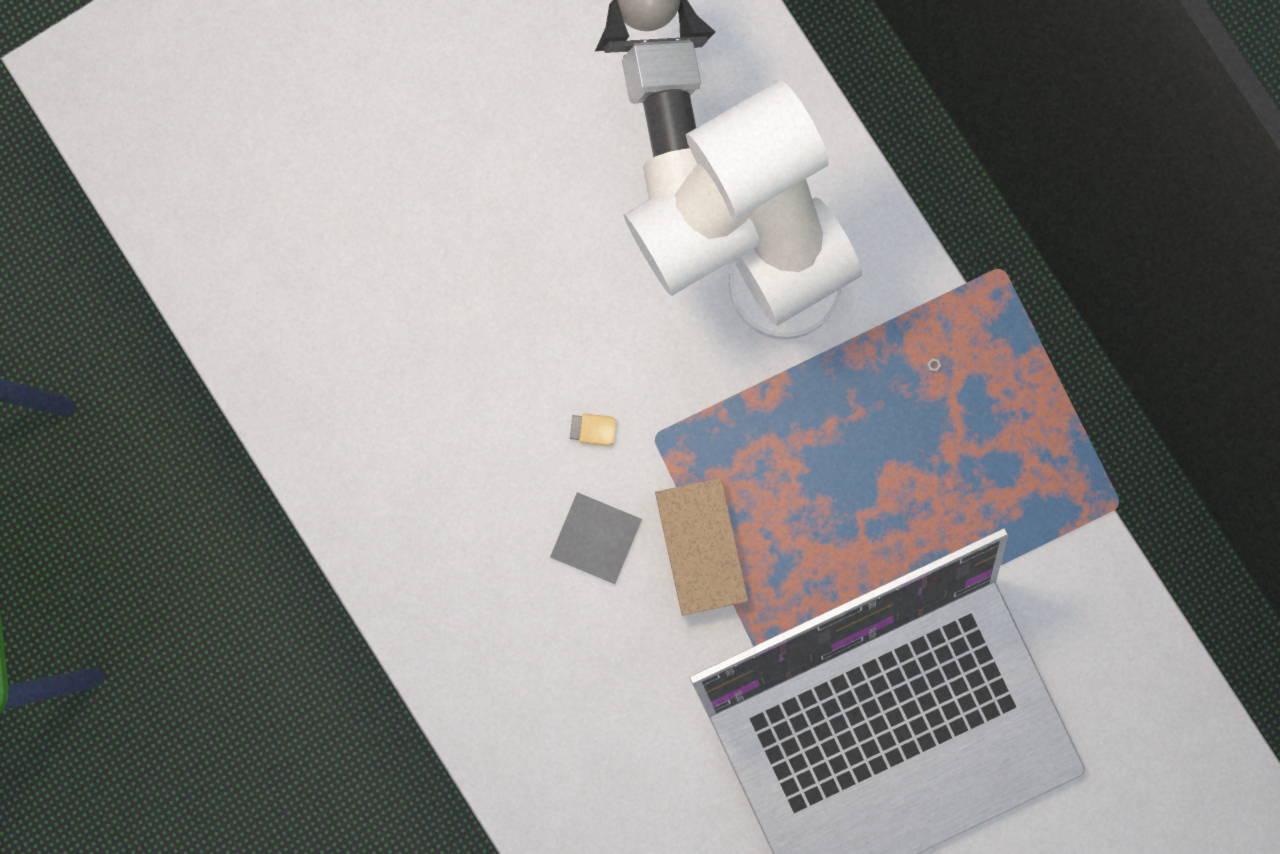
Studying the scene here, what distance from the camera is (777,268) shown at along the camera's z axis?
6.441ft

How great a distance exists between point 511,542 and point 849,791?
1.469 ft

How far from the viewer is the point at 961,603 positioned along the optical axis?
2.15 m

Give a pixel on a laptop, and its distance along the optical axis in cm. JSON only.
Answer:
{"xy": [892, 715], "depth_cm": 213.9}

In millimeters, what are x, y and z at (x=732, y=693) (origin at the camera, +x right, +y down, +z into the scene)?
(95, 275, 2071)

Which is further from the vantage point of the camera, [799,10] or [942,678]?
[799,10]

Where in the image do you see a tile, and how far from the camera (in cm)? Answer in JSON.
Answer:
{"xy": [596, 538], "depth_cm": 216.0}

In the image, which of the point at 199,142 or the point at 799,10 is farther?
the point at 799,10

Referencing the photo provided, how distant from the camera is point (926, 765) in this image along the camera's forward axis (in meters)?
2.14

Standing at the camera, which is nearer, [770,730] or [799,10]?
[770,730]

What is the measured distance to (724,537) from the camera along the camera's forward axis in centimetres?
213.1

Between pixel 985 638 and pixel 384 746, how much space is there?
985 millimetres

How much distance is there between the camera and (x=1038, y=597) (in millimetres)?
2160

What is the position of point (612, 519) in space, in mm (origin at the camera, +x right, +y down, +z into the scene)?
(-30, 100, 2161)

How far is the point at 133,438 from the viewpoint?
2807 mm

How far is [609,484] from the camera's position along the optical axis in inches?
85.36

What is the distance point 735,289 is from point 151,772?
46.47 inches

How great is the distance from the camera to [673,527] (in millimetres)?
2132

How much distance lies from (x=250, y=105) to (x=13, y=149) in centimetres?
78.7
